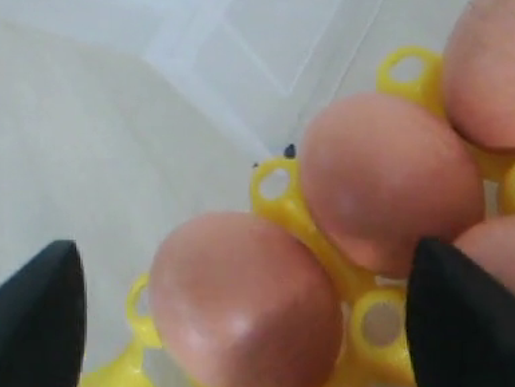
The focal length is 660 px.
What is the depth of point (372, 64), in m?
0.247
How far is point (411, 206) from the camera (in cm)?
14.9
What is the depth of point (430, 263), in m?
0.103
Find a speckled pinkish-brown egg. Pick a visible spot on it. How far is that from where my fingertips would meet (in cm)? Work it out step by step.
Where the fingertips would meet: pixel (242, 283), depth ≈ 12.0 cm
Speckled pinkish-brown egg: pixel (245, 304), depth ≈ 15.0 cm
Ahead = object depth − fingertip depth = 15.0 − 12.0 = 3.0 cm
Right of the fingertips ≈ 0.1 cm
Down from the fingertips ≈ 1.3 cm
Straight-line distance = √(ahead² + right² + down²) = √(3.0² + 0.1² + 1.3²) = 3.3 cm
